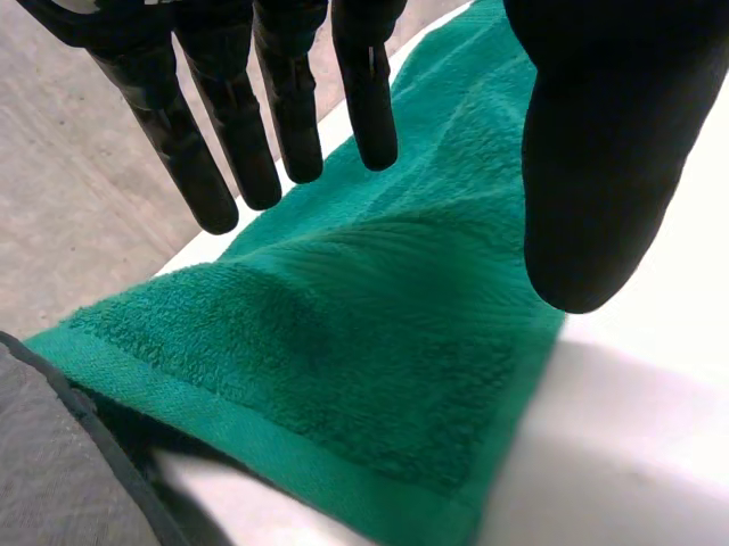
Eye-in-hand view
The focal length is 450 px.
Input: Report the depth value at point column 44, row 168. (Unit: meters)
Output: 0.518 meters.
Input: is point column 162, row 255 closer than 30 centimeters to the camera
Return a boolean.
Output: false
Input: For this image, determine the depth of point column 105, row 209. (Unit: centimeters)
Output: The camera is 55.7 centimeters from point column 105, row 209.
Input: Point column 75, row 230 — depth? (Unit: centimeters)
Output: Roughly 53.9 centimeters from the viewpoint.
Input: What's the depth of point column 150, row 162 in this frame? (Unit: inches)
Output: Close to 23.1 inches.
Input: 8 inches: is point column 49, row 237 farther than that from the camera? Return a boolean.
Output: true
